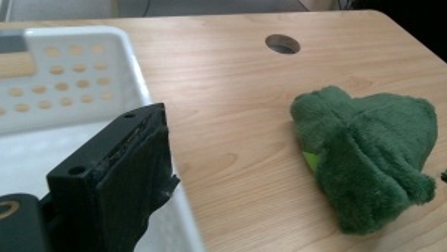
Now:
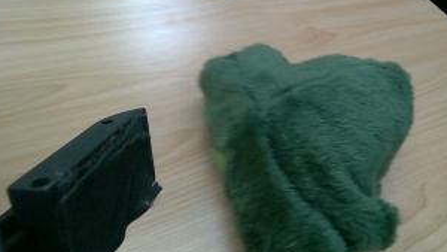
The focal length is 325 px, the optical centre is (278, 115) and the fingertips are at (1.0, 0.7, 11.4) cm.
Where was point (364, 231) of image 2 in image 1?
[417, 187]
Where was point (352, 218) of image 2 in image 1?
[410, 179]
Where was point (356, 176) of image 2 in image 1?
[408, 160]
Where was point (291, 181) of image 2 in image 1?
[372, 160]
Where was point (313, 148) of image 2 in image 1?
[383, 143]
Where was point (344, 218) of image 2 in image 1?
[406, 179]
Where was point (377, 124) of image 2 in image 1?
[417, 133]
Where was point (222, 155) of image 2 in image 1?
[316, 154]
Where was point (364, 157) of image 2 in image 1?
[411, 150]
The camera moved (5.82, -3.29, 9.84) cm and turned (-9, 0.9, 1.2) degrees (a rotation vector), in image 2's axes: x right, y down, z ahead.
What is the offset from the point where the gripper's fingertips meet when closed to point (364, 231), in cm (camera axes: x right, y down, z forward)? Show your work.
In image 1: (417, 187)
Lens distortion: small
Without the rotation = (417, 187) rotated by (9, -0.9, -1.2) degrees = (409, 132)
Parallax in y = 132 - 231 = -99 px
Pixels from centre = 132 - 115 = 17 px
Depth = (focal length * move down - pixels from centre * move ahead) / parallax = (325 * (-3.29) - 17 * 9.84) / (-99) = (-1069.25 - 167.28) / (-99) = -1236.53 / (-99) = 12.5 cm
Right of the camera = (x - centre x) * depth / focal length = (364 - 278) * 12.5 / 325 = 3.3 cm
Down from the camera = (y - centre y) * depth / focal length = (231 - 115) * 12.5 / 325 = 4.5 cm
Offset = (right, down, depth) - fingertips = (3.3, 4.5, 12.5) - (1.0, 0.7, 11.4) = (2.3, 3.8, 1.1) cm
Between the fingers? no
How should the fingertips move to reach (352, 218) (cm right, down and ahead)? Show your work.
In image 1: (410, 179)
Lens distortion: small
Without the rotation = (410, 179) rotated by (9, -0.9, -1.2) degrees = (403, 124)
Parallax in y = 124 - 218 = -94 px
Pixels from centre = 124 - 115 = 9 px
Depth = (focal length * move down - pixels from centre * move ahead) / parallax = (325 * (-3.29) - 9 * 9.84) / (-94) = (-1069.25 - 88.56) / (-94) = -1157.81 / (-94) = 12.3 cm
Right of the camera = (x - centre x) * depth / focal length = (352 - 278) * 12.3 / 325 = 2.8 cm
Down from the camera = (y - centre y) * depth / focal length = (218 - 115) * 12.3 / 325 = 3.9 cm
Offset = (right, down, depth) - fingertips = (2.8, 3.9, 12.3) - (1.0, 0.7, 11.4) = (1.8, 3.2, 0.9) cm
Between the fingers? no
